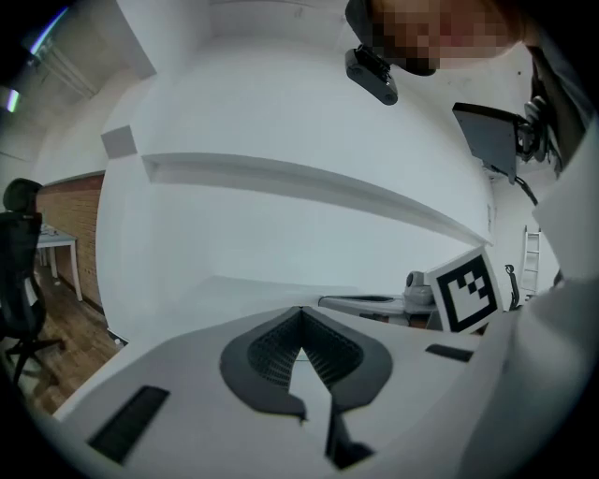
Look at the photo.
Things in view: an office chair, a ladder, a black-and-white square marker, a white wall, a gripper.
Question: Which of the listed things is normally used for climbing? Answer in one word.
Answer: Ladder

Question: From this vantage point, how far off is the point at (280,178) in cm? Leave out the unit.
Answer: 93.8

Question: Which lies at a shorter distance from the camera: the spot at pixel (374,228) or the spot at pixel (262,236)?
Answer: spot at pixel (262,236)

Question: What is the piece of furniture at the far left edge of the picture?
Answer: It is a black office chair.

Question: Which of the spot at pixel (227,254) and the spot at pixel (370,291) is at the front, depth-wise?
Answer: spot at pixel (227,254)

Question: What's the depth of the spot at pixel (198,171) in this frame in cm? Leave out the unit.
Answer: 82.6

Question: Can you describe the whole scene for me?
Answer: This is a wide, fisheye view of an indoor room with large white walls and a wooden-looking floor at the left. A pair of dark gripper fingers is at the bottom centre, and part of a person, with the face blurred out, is at the top right. There is also a chair at the left edge and a black-and-white square marker on the right.

